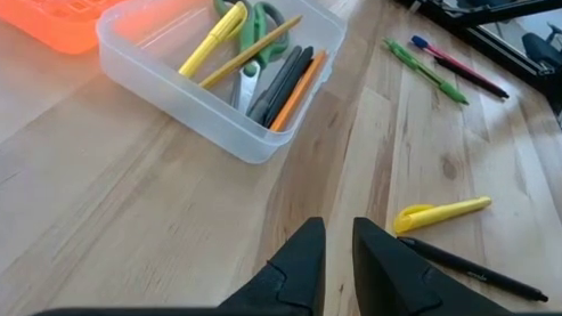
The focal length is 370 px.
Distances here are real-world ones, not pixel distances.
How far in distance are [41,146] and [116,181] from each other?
41 millimetres

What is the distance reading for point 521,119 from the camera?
1.767ft

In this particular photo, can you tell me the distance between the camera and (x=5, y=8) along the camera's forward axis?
0.23m

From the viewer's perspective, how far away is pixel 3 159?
7.47 inches

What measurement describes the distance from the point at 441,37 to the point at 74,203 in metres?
0.62

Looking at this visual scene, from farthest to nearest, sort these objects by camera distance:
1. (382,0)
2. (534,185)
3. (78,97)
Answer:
(382,0), (534,185), (78,97)

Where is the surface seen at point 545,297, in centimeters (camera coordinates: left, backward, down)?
(-21.7, -28.0, 11.4)

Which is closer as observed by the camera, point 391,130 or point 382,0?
point 391,130

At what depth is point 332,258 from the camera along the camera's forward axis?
9.00 inches

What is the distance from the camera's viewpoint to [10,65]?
228mm

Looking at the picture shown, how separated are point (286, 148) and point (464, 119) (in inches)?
11.17

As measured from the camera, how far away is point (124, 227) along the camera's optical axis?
0.626 ft

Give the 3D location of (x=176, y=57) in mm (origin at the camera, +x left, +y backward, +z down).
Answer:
(78, -288, -75)

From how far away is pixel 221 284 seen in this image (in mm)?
190

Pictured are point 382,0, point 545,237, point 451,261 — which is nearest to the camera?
point 451,261

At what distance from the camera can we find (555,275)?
1.035ft

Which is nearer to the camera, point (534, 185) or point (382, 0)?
point (534, 185)

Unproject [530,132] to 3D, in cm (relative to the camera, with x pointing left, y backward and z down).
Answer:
(-36.8, -51.6, -3.7)

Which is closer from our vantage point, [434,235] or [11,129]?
[11,129]

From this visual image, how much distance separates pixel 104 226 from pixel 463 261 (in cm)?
24.4

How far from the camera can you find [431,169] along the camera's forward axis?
342mm

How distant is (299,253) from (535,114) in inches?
25.75

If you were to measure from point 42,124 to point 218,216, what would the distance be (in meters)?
0.11
